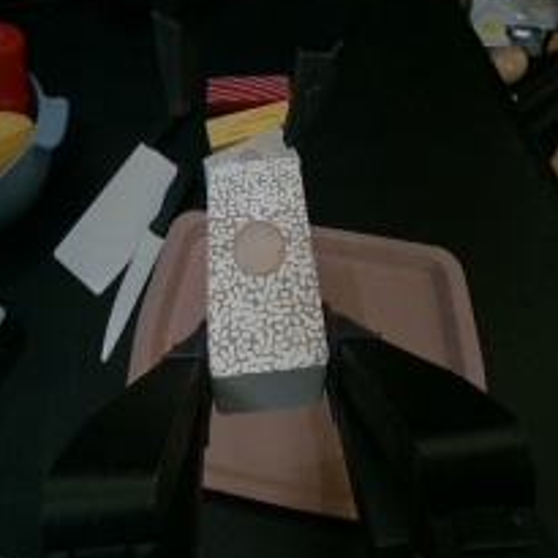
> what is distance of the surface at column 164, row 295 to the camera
Around 35.5 centimetres.
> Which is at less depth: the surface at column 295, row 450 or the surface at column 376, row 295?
The surface at column 295, row 450 is closer to the camera.
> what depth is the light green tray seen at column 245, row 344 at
This image doesn't seem to have a light green tray in it.
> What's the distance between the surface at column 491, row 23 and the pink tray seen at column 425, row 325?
Roughly 62.9 centimetres in a straight line.
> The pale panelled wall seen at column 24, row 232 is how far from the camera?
The camera can't see the pale panelled wall from here.
